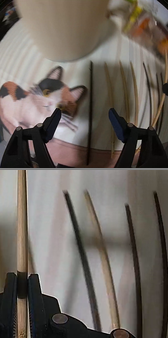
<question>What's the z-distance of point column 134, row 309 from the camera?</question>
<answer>20.9 cm</answer>
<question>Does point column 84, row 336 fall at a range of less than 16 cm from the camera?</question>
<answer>Yes</answer>
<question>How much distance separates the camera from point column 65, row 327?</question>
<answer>7.9 cm</answer>
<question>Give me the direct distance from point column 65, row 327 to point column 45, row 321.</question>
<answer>0.9 cm</answer>
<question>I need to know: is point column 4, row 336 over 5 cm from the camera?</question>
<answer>Yes</answer>
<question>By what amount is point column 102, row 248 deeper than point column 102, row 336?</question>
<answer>13.1 cm</answer>
